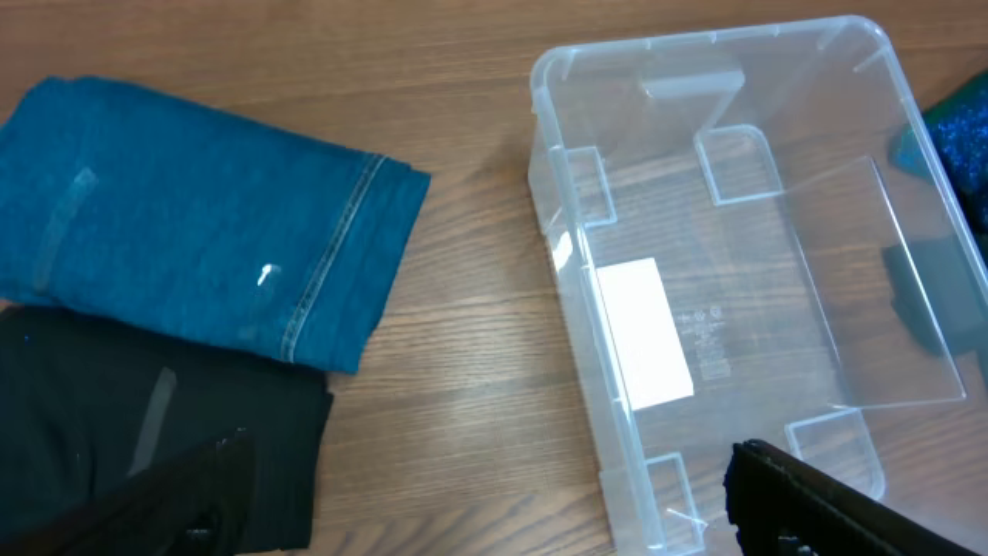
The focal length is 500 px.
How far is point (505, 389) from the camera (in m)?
0.416
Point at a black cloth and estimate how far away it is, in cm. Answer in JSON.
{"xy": [84, 365], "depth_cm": 34.7}
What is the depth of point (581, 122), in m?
0.414
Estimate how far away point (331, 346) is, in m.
0.355
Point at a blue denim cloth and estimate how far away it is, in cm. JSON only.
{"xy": [204, 226], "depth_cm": 36.5}
